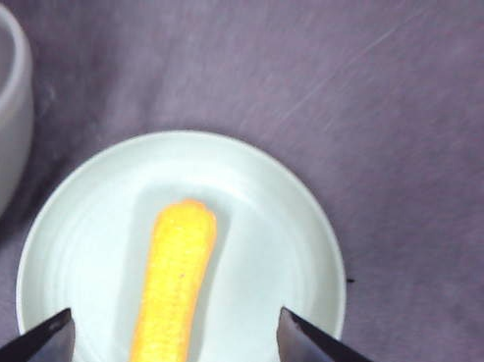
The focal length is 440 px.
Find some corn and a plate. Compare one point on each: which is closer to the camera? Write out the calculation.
Corn: at (184, 234), depth ≈ 26.3 cm
Plate: at (275, 257), depth ≈ 29.4 cm
Compare the depths: 26.3 < 29.4
Answer: corn
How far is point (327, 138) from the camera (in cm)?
31.8
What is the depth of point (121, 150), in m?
0.290
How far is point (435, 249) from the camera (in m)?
0.299
